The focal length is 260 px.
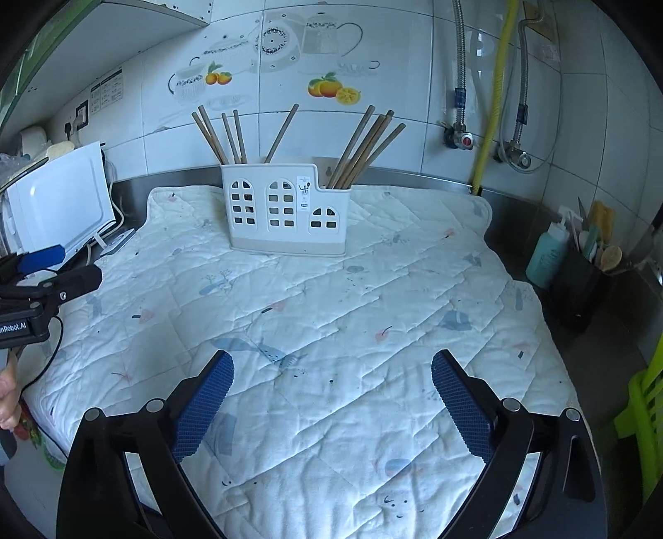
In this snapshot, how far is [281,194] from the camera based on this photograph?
338mm

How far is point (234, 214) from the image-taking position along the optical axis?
1.205 ft

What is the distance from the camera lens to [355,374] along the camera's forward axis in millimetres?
224

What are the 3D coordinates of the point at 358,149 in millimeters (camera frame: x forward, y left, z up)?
(281, -34, 162)

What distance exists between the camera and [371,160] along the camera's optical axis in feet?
1.01

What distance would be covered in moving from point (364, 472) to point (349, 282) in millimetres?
236

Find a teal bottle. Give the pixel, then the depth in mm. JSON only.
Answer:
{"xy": [547, 257], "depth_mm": 337}

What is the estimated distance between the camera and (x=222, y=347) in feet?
0.79

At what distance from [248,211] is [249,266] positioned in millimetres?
83

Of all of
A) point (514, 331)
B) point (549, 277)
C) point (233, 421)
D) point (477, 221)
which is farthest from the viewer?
point (477, 221)

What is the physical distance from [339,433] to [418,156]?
48.2 centimetres

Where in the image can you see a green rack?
(647,406)

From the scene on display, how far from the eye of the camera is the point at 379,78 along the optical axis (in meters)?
0.36

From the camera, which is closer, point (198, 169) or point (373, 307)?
point (373, 307)

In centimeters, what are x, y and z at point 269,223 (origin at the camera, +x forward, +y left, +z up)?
(36.7, 9.2, 8.7)

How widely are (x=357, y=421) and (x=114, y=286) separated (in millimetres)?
404

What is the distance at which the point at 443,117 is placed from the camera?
1.258 ft

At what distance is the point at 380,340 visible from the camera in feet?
0.85

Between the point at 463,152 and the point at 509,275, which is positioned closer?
the point at 509,275
